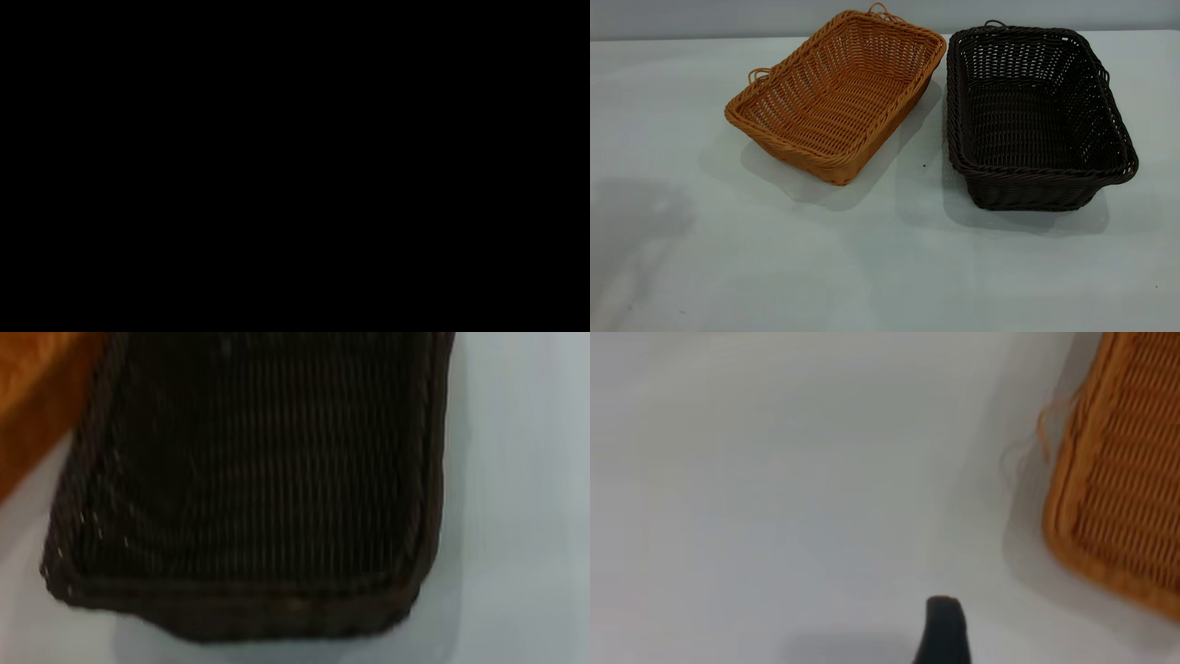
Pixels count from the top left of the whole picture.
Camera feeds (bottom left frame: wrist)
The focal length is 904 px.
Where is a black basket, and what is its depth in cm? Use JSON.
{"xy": [261, 426], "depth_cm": 61.2}
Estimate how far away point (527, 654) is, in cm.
50.7
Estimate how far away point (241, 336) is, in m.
0.661
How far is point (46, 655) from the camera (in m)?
0.543
